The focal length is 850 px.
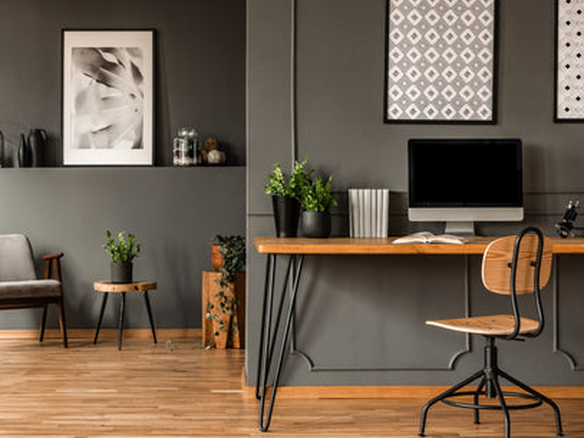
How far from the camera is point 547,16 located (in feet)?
15.2

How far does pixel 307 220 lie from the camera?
14.3ft

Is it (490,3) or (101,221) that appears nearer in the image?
(490,3)

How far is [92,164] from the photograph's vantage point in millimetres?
6793

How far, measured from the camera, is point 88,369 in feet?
17.5

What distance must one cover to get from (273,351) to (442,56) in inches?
71.9

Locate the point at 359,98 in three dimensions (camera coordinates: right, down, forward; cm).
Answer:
(36, -65, 460)

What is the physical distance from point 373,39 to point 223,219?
2.53 meters

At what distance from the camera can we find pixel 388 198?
4.54 metres

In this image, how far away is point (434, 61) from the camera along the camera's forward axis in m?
4.59

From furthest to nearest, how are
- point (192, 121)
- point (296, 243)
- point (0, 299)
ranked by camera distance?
point (192, 121), point (0, 299), point (296, 243)

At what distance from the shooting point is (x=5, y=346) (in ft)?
20.3

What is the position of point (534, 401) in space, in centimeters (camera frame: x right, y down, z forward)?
(127, 95, 453)

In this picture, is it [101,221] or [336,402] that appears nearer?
[336,402]

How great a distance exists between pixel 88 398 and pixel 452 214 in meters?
2.18

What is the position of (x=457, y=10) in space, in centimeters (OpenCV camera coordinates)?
(89, -112, 460)

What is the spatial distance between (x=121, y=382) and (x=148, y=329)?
170 centimetres

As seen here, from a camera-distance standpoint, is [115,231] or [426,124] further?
[115,231]

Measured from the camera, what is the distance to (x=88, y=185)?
6.62 metres

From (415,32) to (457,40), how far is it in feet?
0.75

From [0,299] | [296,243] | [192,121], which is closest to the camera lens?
[296,243]

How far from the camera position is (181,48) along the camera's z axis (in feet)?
22.7

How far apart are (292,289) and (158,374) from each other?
3.98 ft
